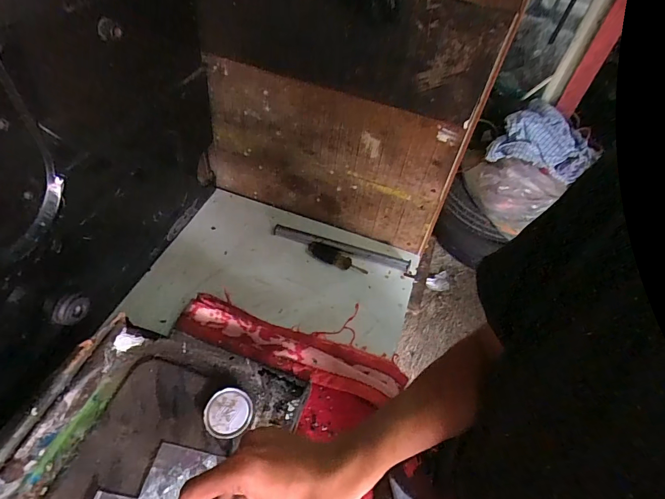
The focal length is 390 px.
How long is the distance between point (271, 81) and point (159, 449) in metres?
0.665

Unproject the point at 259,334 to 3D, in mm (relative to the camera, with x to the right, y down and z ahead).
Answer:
(-138, 161, 725)

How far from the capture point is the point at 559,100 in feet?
5.443

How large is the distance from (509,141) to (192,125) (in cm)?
108.0

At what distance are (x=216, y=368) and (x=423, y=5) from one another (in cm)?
66.0

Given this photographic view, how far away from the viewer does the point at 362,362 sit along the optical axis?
74.7cm

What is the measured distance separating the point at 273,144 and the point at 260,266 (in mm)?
275

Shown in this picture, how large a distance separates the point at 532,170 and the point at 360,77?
940 millimetres

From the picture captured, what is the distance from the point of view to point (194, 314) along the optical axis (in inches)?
28.31

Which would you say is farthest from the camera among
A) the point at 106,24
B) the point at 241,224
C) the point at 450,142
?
the point at 241,224

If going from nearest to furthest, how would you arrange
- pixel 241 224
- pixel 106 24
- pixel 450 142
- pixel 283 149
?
pixel 106 24, pixel 450 142, pixel 283 149, pixel 241 224

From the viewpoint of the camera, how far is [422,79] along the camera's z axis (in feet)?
2.109

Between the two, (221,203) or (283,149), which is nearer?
(283,149)

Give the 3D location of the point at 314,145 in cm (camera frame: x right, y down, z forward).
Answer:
(-3.9, -21.9, 81.6)

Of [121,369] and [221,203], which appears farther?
[221,203]

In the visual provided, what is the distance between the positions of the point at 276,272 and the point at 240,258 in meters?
0.093

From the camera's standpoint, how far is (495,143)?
1.395 meters

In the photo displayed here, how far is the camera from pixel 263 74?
2.448ft

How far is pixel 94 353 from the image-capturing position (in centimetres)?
62.9

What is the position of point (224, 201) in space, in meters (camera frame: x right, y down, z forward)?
(-0.276, -0.122, 0.988)

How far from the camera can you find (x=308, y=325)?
2.631ft

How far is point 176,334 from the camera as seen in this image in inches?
26.46

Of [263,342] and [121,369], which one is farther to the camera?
[263,342]
